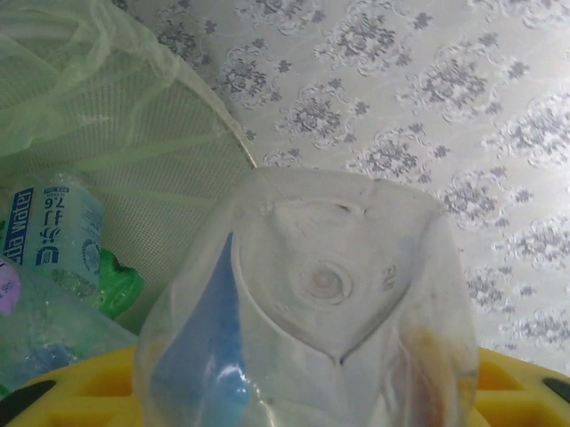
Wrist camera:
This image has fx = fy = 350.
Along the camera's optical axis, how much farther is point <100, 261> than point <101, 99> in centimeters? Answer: about 9.3cm
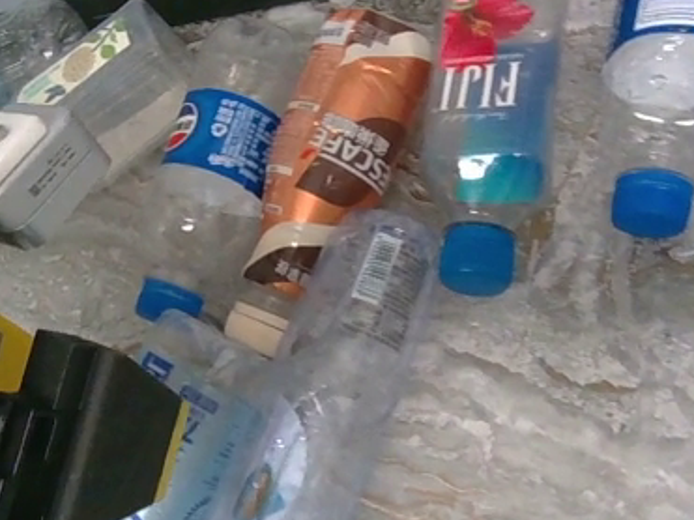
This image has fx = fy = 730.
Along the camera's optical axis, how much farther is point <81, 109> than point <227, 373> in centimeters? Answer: about 8.4cm
